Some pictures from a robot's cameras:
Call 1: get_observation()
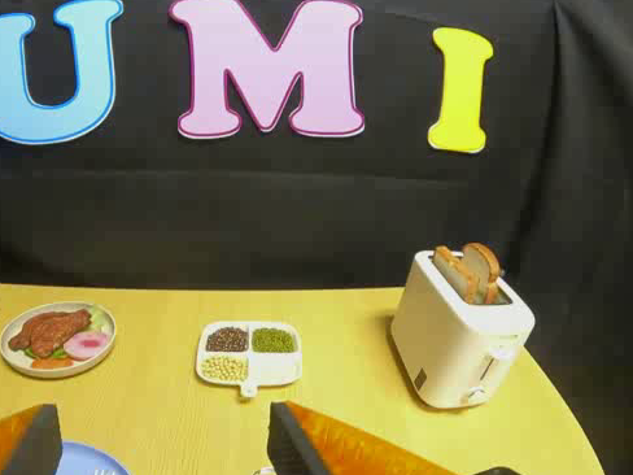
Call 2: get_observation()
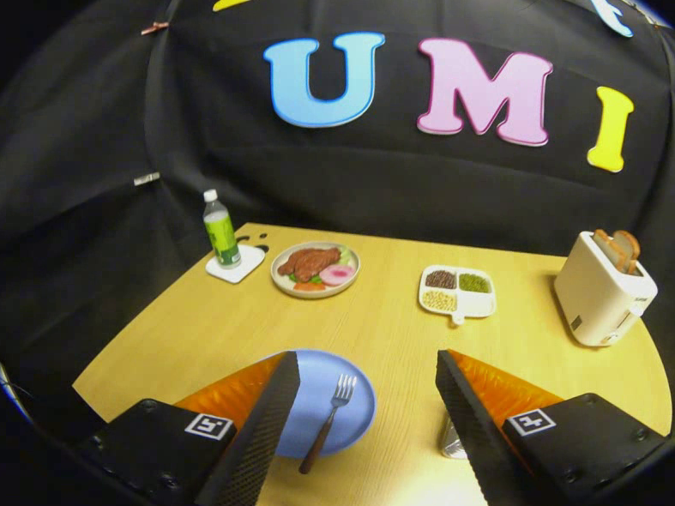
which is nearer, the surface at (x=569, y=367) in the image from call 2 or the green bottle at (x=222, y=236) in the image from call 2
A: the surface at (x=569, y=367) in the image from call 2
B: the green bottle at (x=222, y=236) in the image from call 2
A
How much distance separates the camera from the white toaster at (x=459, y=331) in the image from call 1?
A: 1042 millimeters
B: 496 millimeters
B
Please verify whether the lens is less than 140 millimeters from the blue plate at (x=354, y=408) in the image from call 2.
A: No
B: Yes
A
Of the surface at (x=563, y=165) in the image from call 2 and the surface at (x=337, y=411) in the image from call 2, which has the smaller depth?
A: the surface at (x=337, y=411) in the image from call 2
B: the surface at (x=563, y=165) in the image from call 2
A
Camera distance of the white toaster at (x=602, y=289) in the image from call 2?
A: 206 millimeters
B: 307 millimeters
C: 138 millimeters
B
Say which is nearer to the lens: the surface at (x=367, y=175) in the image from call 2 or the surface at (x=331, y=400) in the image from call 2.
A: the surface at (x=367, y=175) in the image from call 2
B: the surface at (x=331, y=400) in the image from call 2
B
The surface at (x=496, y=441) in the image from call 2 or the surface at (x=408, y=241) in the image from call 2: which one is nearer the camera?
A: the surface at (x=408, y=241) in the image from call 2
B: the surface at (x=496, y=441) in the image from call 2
B
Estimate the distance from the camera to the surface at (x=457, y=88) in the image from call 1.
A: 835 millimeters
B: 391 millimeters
A
